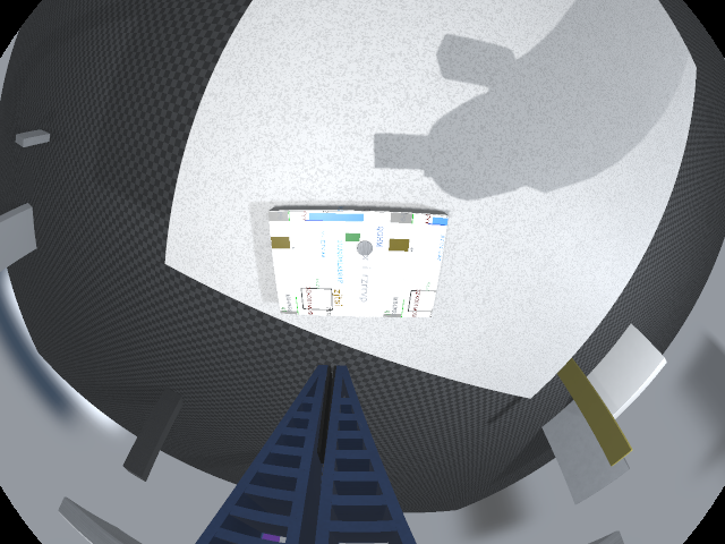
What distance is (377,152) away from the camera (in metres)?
0.308

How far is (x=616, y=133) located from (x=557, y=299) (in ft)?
1.138

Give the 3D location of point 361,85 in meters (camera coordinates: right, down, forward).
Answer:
(-0.001, -0.231, 0.268)

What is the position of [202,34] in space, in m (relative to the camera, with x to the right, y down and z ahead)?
(-0.700, -1.036, 0.645)

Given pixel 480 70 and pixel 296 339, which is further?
pixel 296 339

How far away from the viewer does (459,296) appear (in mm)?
402

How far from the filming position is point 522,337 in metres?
0.448

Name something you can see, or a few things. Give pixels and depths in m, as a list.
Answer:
- book (349,277): 0.360 m
- coin (365,248): 0.340 m

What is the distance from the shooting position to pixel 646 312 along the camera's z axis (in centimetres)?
134.9

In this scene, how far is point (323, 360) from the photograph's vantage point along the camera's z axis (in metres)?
1.407

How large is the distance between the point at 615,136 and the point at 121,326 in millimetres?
2617

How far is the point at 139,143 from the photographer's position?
2.768ft

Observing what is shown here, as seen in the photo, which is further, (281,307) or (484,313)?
(484,313)

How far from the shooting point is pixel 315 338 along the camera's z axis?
133.1 centimetres

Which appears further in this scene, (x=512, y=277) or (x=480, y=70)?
(x=512, y=277)

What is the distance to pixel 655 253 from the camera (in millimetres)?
1095

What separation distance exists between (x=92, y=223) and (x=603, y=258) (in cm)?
230.9

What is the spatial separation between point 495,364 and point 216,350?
152.5cm
